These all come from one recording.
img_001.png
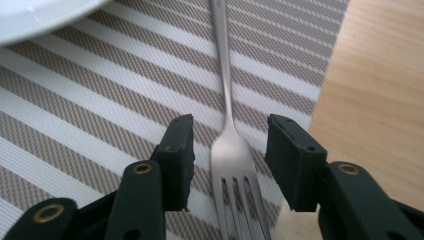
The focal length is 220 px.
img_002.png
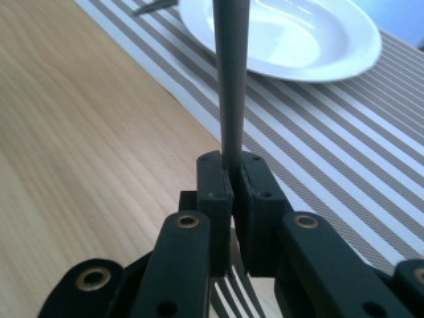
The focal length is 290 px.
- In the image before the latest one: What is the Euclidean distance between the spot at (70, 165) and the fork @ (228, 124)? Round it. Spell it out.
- nine centimetres
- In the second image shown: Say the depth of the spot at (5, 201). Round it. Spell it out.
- nineteen centimetres
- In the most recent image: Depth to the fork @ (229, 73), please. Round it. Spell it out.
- seven centimetres
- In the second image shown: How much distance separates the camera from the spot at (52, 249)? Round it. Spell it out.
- seventeen centimetres
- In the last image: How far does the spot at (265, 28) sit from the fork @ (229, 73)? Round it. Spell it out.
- thirty-one centimetres
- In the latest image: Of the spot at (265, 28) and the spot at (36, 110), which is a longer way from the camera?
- the spot at (265, 28)
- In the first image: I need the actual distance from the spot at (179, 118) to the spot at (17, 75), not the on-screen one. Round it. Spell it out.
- twelve centimetres
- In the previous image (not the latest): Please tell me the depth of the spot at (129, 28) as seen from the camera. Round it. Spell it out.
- fifteen centimetres
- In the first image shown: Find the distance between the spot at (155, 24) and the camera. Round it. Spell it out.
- fifteen centimetres
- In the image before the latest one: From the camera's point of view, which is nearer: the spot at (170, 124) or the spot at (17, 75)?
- the spot at (170, 124)
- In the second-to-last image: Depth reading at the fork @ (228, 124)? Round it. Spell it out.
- thirteen centimetres
